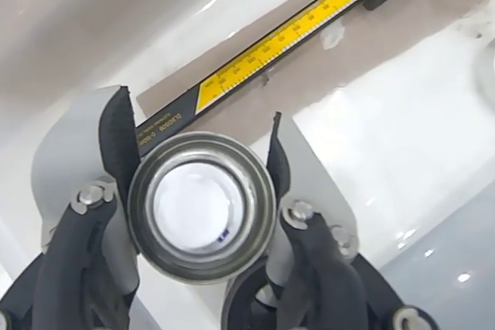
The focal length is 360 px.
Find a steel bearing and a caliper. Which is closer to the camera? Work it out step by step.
Steel bearing: at (209, 263), depth ≈ 10.3 cm
Caliper: at (286, 31), depth ≈ 19.7 cm
Comparison: 10.3 < 19.7
Answer: steel bearing
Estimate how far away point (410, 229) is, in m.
0.188
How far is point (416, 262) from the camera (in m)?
0.178
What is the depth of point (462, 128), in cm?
19.3
